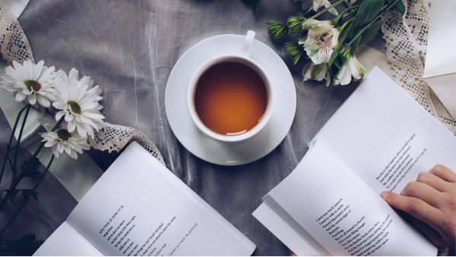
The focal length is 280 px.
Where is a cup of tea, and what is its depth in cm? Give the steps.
Position in the image: (231, 96)
Endpoints: (218, 139), (250, 30)
Span in pixels = √((250 - 218)² + (139 - 30)²) = 114 px
Actual span ≈ 13.2 cm
Distance from the camera = focal length × actual span / span in pixels = 280 × 13.2 / 114 = 32.4 cm
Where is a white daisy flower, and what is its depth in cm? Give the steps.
Position in the image: (78, 103)
Endpoints: (62, 71), (93, 137)
Span in pixels = √((93 - 62)² + (137 - 71)²) = 73 px
Actual span ≈ 7.8 cm
Distance from the camera = focal length × actual span / span in pixels = 280 × 7.8 / 73 = 29.9 cm
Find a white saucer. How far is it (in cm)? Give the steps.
Position in the image: (216, 146)
Endpoints: (166, 90), (292, 117)
Span in pixels = √((292 - 166)² + (117 - 90)²) = 129 px
Actual span ≈ 14.9 cm
Distance from the camera = focal length × actual span / span in pixels = 280 × 14.9 / 129 = 32.3 cm
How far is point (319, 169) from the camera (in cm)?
31.2
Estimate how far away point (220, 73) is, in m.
0.32
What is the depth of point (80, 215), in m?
0.32
